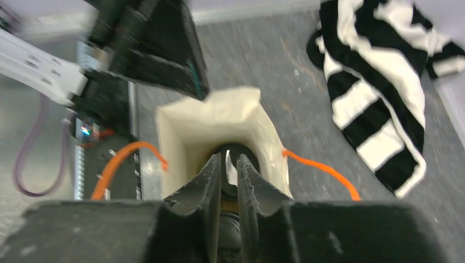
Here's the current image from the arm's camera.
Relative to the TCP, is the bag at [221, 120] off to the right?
nope

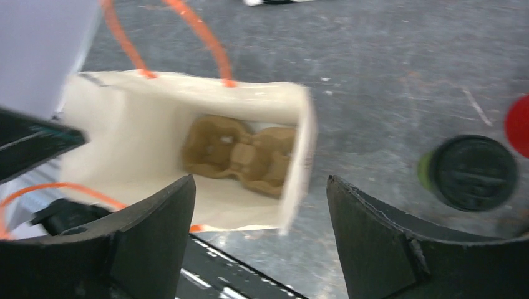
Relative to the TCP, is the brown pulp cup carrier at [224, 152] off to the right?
nope

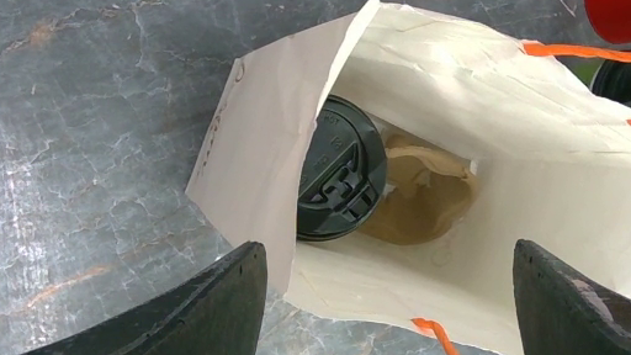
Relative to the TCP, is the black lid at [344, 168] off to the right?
nope

